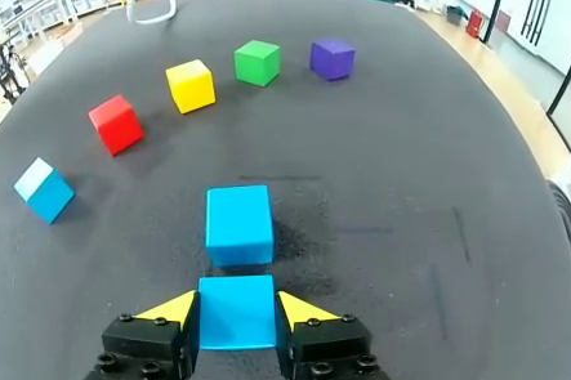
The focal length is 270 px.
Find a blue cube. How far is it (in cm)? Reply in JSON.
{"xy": [239, 227], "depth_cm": 12.1}
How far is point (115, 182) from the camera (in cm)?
17.7
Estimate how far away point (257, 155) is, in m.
0.184
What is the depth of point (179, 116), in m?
0.212
